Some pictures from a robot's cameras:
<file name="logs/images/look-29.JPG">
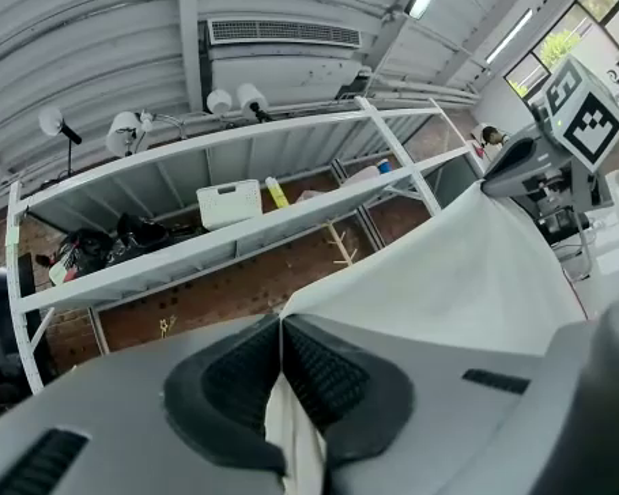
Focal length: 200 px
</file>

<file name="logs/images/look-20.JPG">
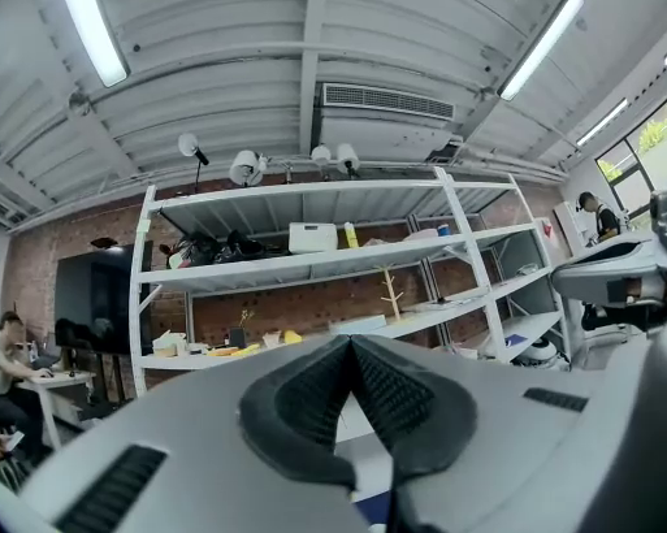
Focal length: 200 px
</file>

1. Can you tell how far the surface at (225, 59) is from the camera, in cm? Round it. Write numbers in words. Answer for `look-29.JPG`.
Ninety-one centimetres
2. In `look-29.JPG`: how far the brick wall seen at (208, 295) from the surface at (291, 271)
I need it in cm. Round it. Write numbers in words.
Fifty-five centimetres
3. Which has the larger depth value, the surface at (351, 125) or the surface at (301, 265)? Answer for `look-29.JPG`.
The surface at (301, 265)
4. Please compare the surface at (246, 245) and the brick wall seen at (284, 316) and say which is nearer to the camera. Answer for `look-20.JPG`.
The surface at (246, 245)
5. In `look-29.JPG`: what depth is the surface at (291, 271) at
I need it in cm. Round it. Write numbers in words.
One hundred thirty-seven centimetres
